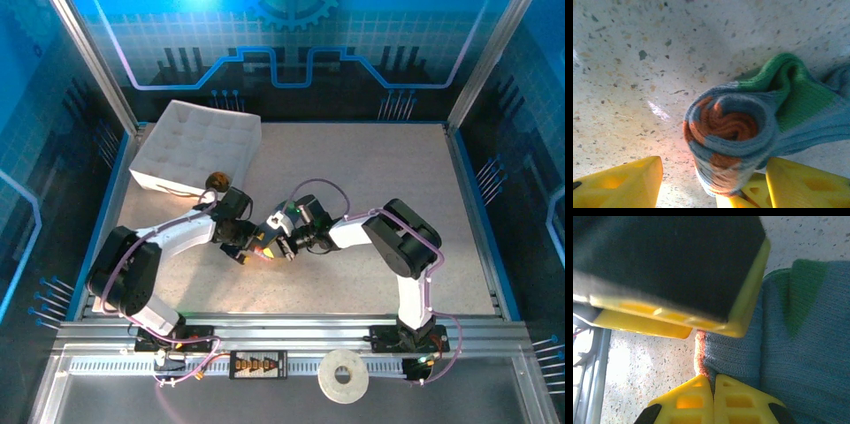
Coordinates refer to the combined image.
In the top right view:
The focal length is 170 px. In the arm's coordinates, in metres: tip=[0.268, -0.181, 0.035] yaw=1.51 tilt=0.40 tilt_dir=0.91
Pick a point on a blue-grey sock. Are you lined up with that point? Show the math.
Blue-grey sock: at (724, 125)
Going straight down, the gripper lands at: (713, 165)
Gap right in the image ≈ 0.006 m
Gap up in the image ≈ 0.027 m
Image right, in the arm's axes = (cos(yaw), sin(yaw)) = (cos(1.51), sin(1.51)) = (0.061, 0.998)
Image up, in the arm's axes = (-sin(yaw), cos(yaw)) = (-0.998, 0.061)
Move = gap right × image right + gap up × image up = 0.006 × (0.061, 0.998) + 0.027 × (-0.998, 0.061) = (-0.027, 0.008) m
New position = tip + move = (0.268, -0.181) + (-0.027, 0.008) = (0.241, -0.173) m
Length of the move = √((-0.027)² + 0.008²) = 0.028 m
Lined up (within 0.02 m)? 0.028 ≥ 0.02, so no
